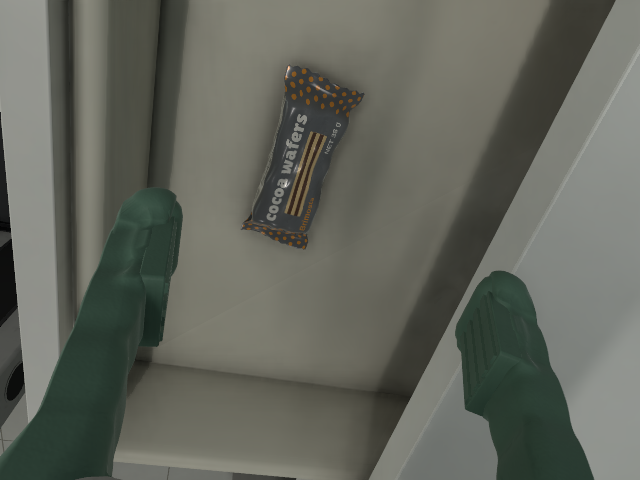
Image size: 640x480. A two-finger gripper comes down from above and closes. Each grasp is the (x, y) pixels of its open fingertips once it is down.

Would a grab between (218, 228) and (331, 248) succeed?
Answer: No

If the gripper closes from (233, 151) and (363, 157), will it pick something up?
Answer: Yes

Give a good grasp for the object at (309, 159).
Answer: [[253, 150], [338, 176]]

